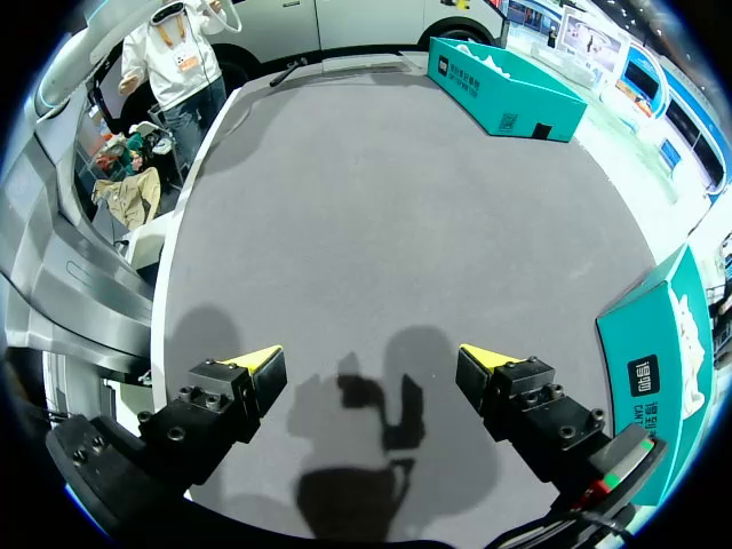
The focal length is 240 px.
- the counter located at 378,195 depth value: 13 in
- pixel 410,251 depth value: 11 in
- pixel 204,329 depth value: 10 in
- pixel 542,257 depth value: 11 in
